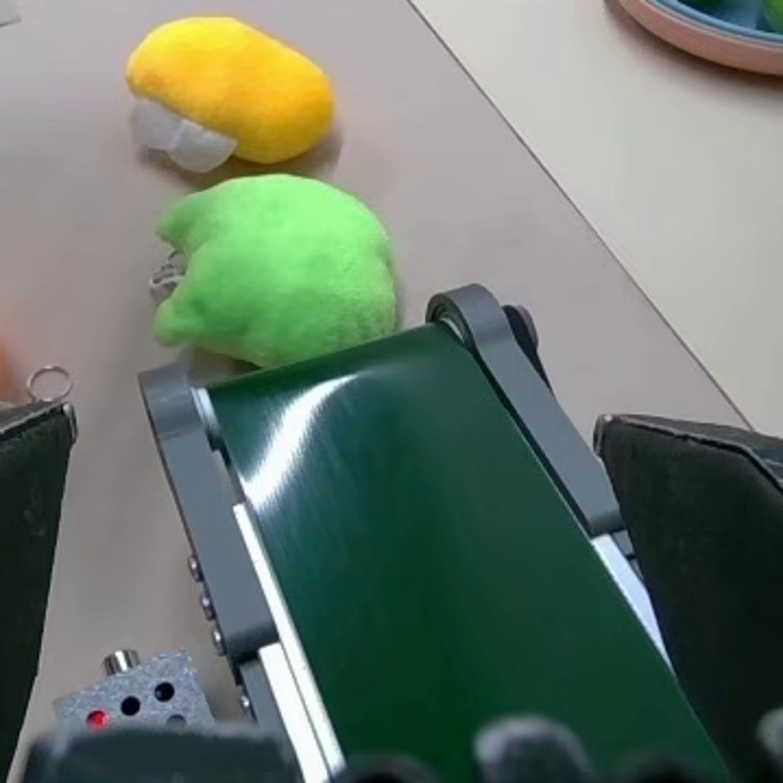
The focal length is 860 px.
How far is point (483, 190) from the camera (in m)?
0.404
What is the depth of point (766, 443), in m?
0.076
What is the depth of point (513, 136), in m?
0.428
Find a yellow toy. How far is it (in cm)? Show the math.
Position in the image: (230, 90)
Edge pixels: (140, 100), (329, 79)
Apparent size = sqrt((329 - 140)^2 + (100 - 79)^2) = 190 px
Real size: about 8.9 cm
Depth = focal length * real size / apparent size = 860 * 8.9 / 190 = 40.3 cm
